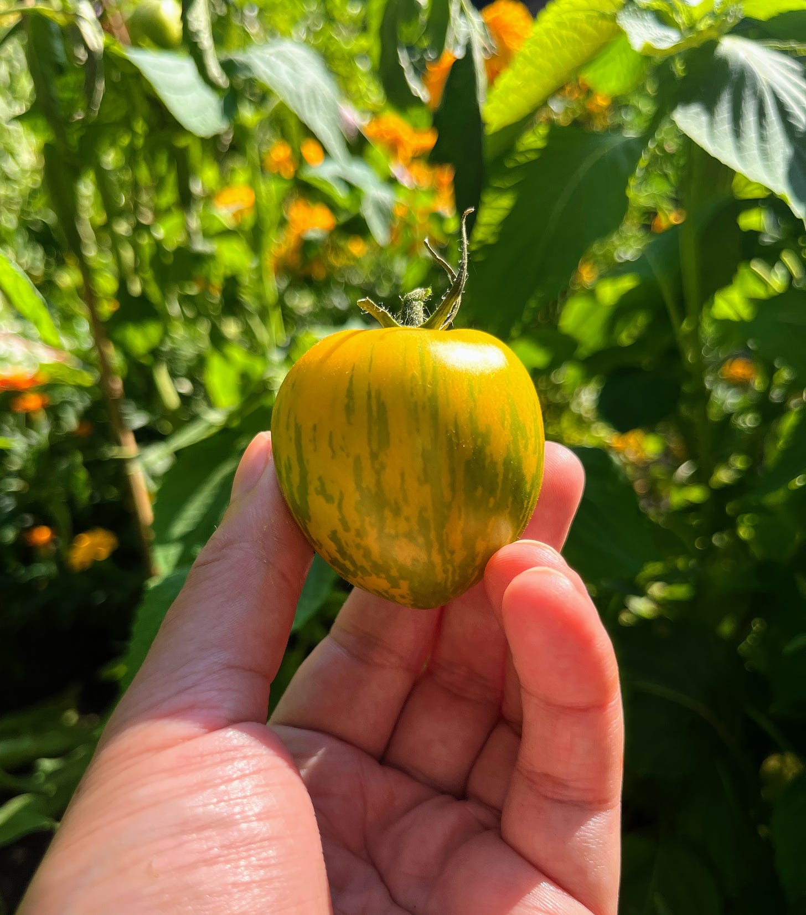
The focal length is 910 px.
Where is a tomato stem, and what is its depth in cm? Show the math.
Pixel: (423, 294)
Edges: (381, 327), (472, 211)
Size in pixels = √((472 - 381)² + (327 - 211)²) = 147 px
Physical size ≈ 3.0 cm
Distance = focal length · physical size / size in pixels = 910 · 3.0 / 147 = 18.6 cm
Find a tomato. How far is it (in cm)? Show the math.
Pixel: (409, 452)
Edges: (409, 606), (464, 232)
Size in pixels = √((464 - 409)² + (606 - 232)²) = 378 px
Physical size ≈ 7.2 cm
Distance = focal length · physical size / size in pixels = 910 · 7.2 / 378 = 17.3 cm
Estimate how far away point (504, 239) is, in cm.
22.6
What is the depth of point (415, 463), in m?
0.170
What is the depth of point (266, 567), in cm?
19.5
